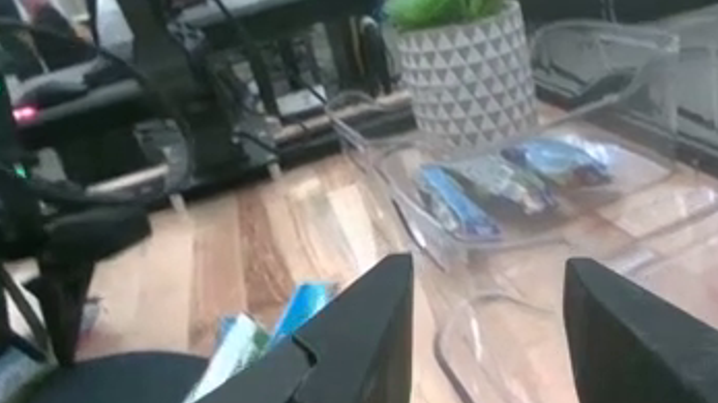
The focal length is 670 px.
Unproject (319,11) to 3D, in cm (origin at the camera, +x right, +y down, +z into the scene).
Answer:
(-7.0, -35.1, 123.6)

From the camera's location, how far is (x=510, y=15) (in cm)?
64.6

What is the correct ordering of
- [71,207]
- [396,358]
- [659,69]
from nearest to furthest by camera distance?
[396,358], [71,207], [659,69]

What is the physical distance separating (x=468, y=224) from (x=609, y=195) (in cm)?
11.4

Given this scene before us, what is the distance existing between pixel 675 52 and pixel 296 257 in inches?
13.55

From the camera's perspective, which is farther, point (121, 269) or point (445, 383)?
point (121, 269)

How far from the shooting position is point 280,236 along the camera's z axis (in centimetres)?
61.3

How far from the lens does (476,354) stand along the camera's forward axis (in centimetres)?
38.2

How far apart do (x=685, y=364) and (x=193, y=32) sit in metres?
0.696

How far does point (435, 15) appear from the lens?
64.0 centimetres

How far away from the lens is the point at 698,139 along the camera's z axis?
0.514 metres

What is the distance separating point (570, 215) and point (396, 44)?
28.0 centimetres

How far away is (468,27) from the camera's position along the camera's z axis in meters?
0.629

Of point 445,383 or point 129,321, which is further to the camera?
point 129,321

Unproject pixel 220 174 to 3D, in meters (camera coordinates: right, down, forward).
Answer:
(-0.148, -0.031, 0.750)

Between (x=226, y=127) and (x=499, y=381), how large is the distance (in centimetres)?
47.5

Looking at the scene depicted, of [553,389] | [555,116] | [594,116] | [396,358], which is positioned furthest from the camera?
[555,116]

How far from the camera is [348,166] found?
0.735m

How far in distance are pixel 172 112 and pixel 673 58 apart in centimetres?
48.0

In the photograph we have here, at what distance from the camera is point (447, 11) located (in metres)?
0.639

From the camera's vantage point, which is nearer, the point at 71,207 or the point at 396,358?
the point at 396,358

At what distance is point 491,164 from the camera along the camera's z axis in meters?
0.570

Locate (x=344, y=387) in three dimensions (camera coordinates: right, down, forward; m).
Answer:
(-0.001, 0.018, 0.066)
